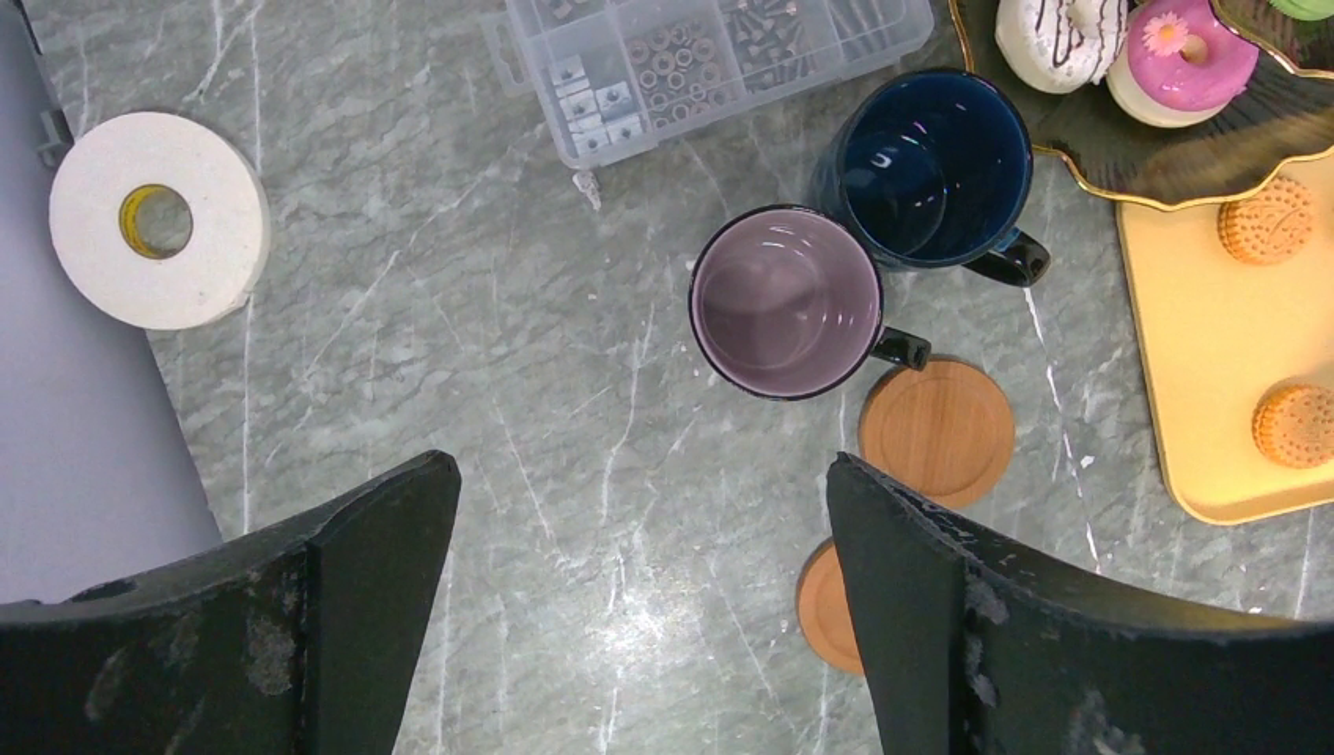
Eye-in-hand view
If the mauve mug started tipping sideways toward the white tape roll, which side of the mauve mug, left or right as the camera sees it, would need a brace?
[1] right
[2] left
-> [2]
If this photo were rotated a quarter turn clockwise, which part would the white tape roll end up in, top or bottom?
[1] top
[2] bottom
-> [1]
